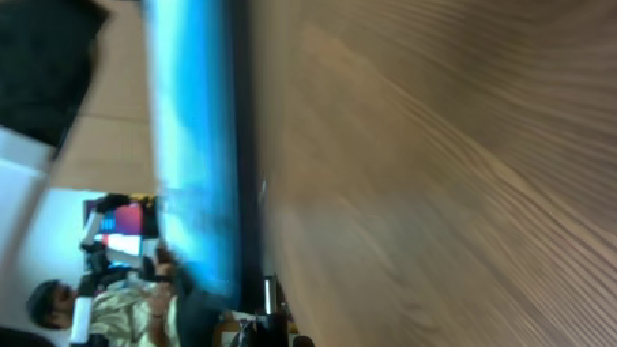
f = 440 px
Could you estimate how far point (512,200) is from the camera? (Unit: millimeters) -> Around 335 millimeters.
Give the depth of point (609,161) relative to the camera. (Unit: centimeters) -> Around 27.1 centimeters.
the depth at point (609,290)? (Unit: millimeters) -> Around 264 millimeters.
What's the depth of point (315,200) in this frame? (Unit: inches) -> Around 26.6 inches.
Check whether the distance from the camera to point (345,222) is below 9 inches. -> No.
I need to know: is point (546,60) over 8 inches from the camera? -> Yes.
